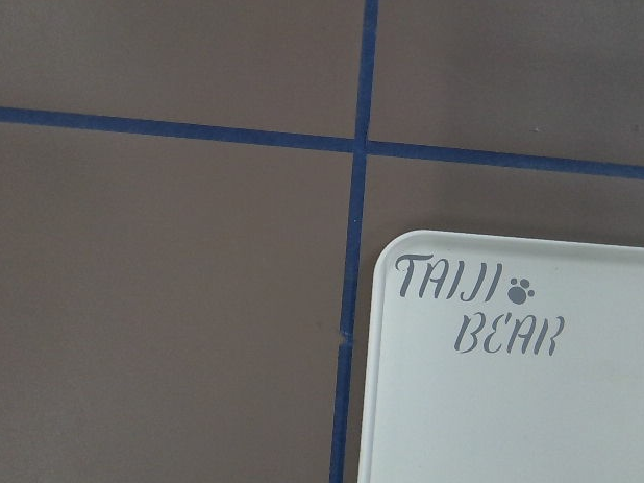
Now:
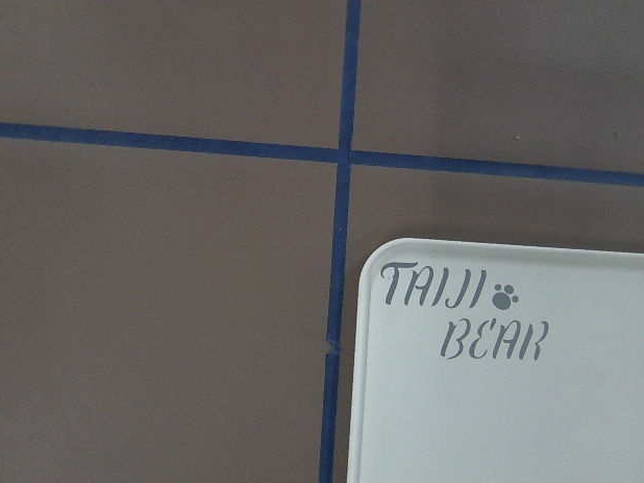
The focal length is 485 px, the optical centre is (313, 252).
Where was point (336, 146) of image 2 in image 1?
[352, 136]
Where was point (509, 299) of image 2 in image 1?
[524, 294]
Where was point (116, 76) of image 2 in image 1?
[131, 63]
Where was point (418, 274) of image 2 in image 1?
[433, 267]
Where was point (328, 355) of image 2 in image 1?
[341, 346]
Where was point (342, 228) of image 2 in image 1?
[357, 220]
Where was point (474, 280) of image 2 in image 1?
[490, 273]
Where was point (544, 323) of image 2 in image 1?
[560, 318]
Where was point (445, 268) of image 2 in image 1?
[460, 261]
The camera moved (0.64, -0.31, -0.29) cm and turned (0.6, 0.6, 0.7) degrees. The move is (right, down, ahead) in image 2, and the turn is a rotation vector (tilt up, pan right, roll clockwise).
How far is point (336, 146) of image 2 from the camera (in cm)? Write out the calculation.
Match in image 1: (352, 136)
Lens distortion: small
With the camera's turn undone = (352, 136) rotated by (-0.6, -0.6, -0.7) degrees = (345, 141)
Shift in x = 345 - 336 = 9 px, too small to triangulate
Depth ≈ 34.5 cm
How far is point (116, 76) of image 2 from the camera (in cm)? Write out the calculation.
Match in image 1: (131, 63)
Lens distortion: small
With the camera's turn undone = (131, 63) rotated by (-0.6, -0.6, -0.7) degrees = (124, 70)
Shift in x = 124 - 116 = 8 px, too small to triangulate
Depth ≈ 33.0 cm
